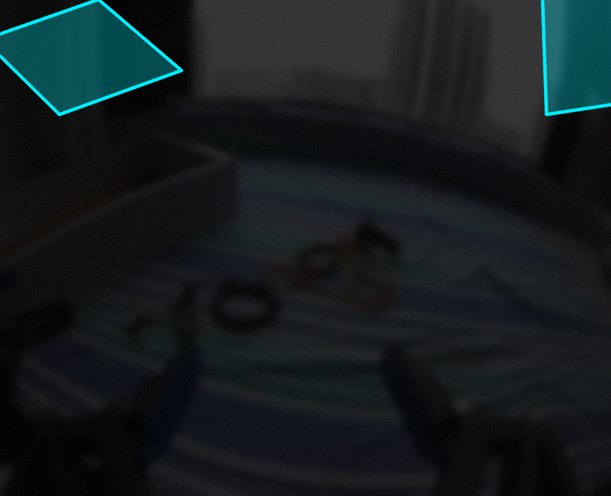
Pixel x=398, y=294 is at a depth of 36.2 cm.
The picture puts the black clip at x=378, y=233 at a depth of 41.8 cm.
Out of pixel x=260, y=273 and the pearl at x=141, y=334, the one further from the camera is pixel x=260, y=273.
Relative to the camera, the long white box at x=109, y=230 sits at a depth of 30.3 cm.
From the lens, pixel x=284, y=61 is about 77.8 cm away.
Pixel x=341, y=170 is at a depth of 69.4 cm.
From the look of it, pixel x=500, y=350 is 28.8 cm from the camera.
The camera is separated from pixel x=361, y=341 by 29.6 cm.
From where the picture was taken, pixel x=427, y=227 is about 51.1 cm away.
